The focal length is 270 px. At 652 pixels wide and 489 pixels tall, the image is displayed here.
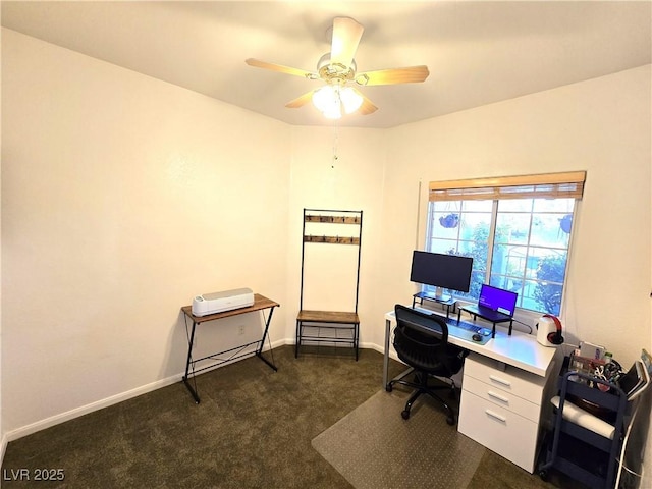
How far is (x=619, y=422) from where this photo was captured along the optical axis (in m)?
1.52

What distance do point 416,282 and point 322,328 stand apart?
134cm

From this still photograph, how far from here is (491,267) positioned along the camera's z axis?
2.53 metres

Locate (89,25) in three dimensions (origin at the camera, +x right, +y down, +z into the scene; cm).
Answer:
(-142, -131, 164)

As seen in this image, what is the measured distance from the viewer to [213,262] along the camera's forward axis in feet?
9.00

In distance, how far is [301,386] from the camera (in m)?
2.58

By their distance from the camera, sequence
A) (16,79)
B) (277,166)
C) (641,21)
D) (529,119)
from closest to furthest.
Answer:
(641,21) < (16,79) < (529,119) < (277,166)

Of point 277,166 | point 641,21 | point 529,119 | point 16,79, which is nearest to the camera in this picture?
point 641,21

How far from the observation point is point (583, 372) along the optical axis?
171 cm

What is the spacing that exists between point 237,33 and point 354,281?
2.59 meters

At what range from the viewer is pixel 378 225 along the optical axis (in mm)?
3301

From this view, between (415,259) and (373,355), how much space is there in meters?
1.32

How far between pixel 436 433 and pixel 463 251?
1.61 meters

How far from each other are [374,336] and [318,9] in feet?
10.3

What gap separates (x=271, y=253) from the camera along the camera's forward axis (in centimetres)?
320

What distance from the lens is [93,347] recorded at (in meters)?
2.12

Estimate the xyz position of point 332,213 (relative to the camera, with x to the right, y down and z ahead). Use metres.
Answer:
(0.08, -0.37, 3.29)

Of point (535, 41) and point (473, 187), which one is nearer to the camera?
point (535, 41)

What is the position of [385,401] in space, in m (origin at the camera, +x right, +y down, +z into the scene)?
(0.53, 1.39, 2.42)

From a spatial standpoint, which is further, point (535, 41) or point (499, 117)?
point (499, 117)

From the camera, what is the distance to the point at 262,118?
2.94 metres

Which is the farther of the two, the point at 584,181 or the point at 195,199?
the point at 195,199

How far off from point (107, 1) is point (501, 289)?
10.5ft
